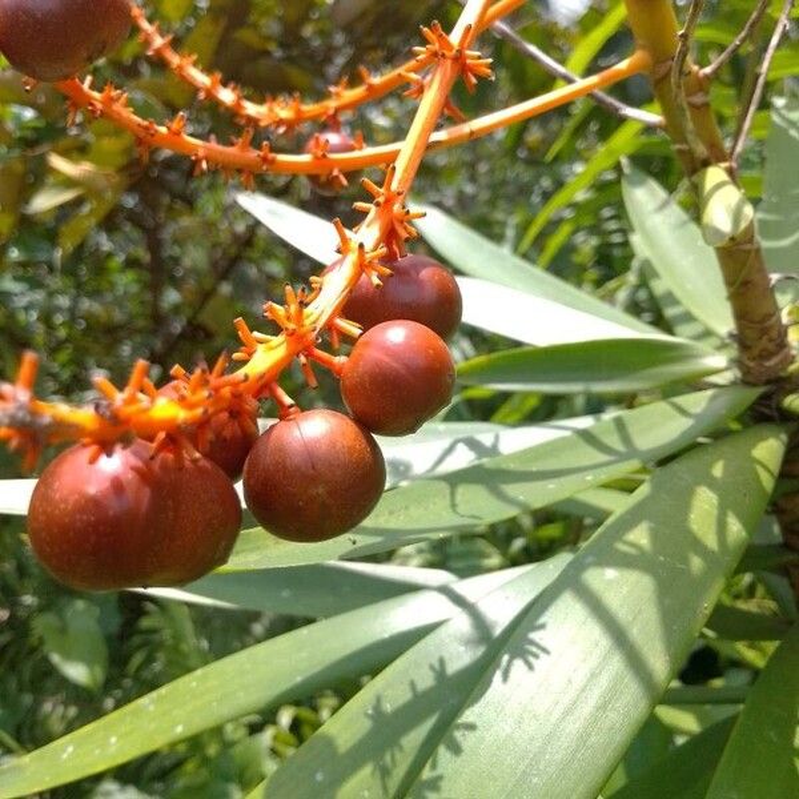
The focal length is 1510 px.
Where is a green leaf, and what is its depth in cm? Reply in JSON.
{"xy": [508, 484], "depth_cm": 23.7}
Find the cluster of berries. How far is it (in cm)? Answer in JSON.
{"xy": [276, 464], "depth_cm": 16.1}
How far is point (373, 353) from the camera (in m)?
0.17
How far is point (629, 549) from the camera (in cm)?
21.2
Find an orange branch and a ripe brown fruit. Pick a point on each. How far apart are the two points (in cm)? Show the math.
Orange branch: pixel (328, 163), depth ≈ 21.1 cm
Ripe brown fruit: pixel (132, 518), depth ≈ 15.0 cm
Offset in the image plane ≈ 4.8 cm
Depth offset = 21.1 − 15.0 = 6.1 cm
Total distance = √(offset in the image plane² + depth offset²) = √(4.8² + 6.1²) = 7.8 cm
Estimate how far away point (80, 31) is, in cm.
17.2
